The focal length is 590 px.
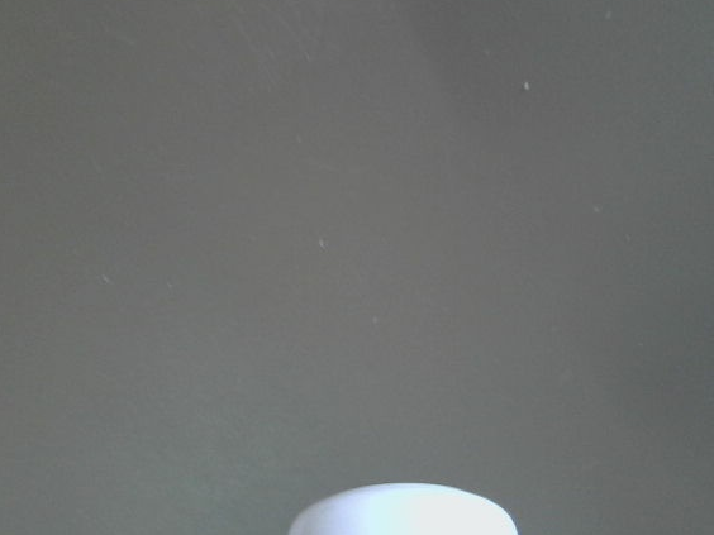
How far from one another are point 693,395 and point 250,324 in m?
0.210

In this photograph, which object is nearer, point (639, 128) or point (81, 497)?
point (639, 128)

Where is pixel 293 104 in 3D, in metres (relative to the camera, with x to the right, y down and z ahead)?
(-0.026, -0.065, 0.236)

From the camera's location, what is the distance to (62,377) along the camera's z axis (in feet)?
0.944

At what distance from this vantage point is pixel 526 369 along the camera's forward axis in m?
0.274

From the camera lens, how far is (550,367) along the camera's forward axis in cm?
27.3

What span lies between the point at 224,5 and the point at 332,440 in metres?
0.202

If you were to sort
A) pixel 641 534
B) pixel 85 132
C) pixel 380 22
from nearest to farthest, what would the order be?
pixel 380 22 < pixel 85 132 < pixel 641 534

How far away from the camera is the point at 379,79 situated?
9.07 inches

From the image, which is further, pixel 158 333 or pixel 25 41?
pixel 158 333

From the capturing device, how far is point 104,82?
23.6 cm

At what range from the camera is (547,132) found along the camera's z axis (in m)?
0.235

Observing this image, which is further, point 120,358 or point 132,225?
point 120,358

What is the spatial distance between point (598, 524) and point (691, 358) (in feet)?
0.335

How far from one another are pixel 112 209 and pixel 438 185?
14.1cm

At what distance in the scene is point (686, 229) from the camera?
24.6 centimetres

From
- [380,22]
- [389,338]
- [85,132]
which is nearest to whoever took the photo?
[380,22]

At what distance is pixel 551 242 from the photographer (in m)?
0.251

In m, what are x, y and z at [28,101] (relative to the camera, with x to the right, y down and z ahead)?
(-0.134, -0.068, 0.240)

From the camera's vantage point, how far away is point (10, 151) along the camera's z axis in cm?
24.8

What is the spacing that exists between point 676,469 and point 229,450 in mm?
223

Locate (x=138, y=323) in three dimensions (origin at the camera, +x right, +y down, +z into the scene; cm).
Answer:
(-10.2, 2.6, 27.5)

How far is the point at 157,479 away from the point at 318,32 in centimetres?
23.5
